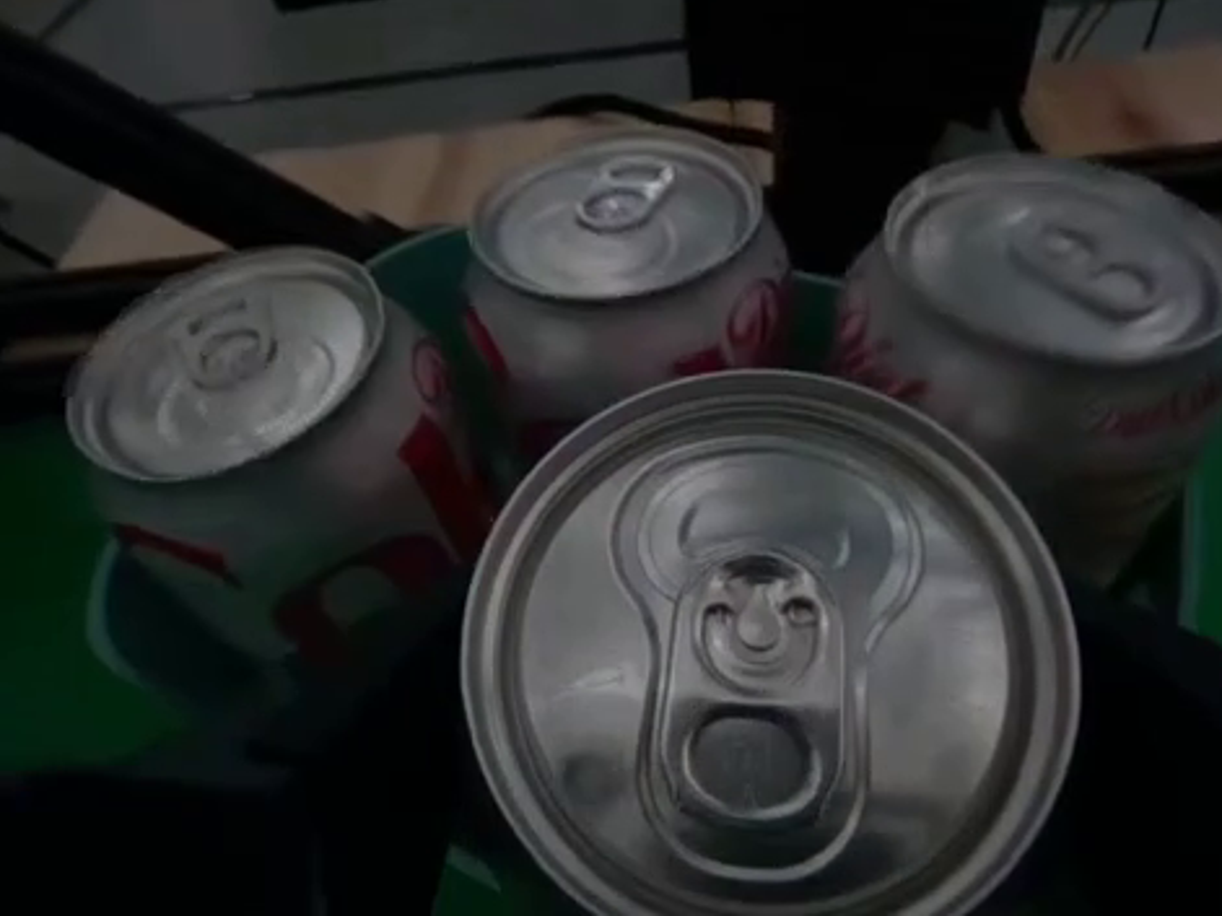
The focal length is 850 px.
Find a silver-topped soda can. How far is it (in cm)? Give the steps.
Pixel: (1044, 297)
Edge pixels: (896, 200), (1204, 442)
Size in the image = √((1204 − 896)² + (442 − 200)²) = 392 px
Physical size ≈ 6.1 cm
Depth = focal length × physical size / size in the image = 850 × 6.1 / 392 = 13.2 cm
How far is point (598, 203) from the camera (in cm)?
14.5
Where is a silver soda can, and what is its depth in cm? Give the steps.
Pixel: (629, 265)
Edge pixels: (471, 334), (769, 219)
Size in the image = √((769 − 471)² + (334 − 219)²) = 319 px
Physical size ≈ 5.4 cm
Depth = focal length × physical size / size in the image = 850 × 5.4 / 319 = 14.4 cm
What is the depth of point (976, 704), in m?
0.076
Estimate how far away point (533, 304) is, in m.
0.135
